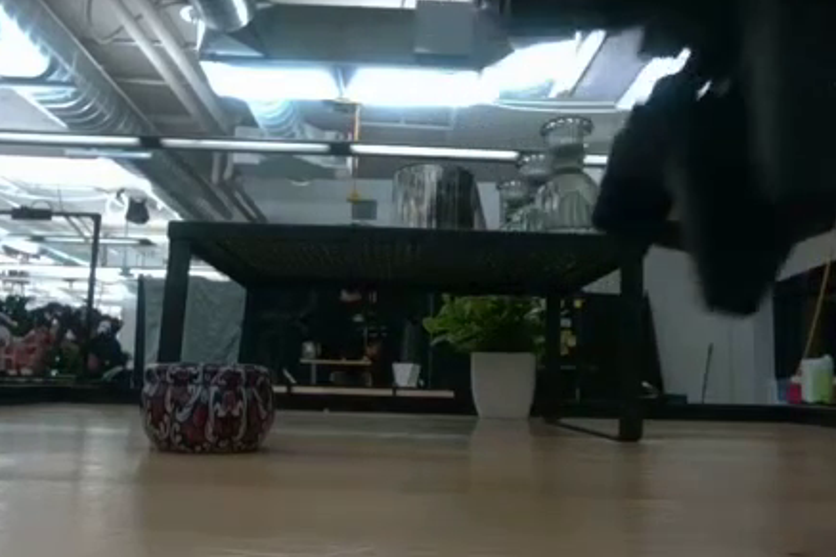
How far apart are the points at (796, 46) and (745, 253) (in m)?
0.05
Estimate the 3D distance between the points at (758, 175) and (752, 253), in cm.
3.0
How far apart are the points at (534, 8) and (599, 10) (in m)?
0.02
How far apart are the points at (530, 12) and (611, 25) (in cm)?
2.7
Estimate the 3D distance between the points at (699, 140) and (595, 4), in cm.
5.6
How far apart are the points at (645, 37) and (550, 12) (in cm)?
3.1
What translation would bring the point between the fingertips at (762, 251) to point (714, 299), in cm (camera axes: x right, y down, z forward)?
-0.2, 0.9, 1.6
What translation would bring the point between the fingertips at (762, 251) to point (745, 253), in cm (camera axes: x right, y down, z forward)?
0.7, -0.2, 2.0
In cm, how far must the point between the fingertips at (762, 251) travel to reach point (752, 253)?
2.1
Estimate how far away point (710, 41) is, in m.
0.18
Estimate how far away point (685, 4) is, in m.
0.18
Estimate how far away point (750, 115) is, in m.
0.18
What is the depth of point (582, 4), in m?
0.19
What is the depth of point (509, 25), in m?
0.20
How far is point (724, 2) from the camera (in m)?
0.17
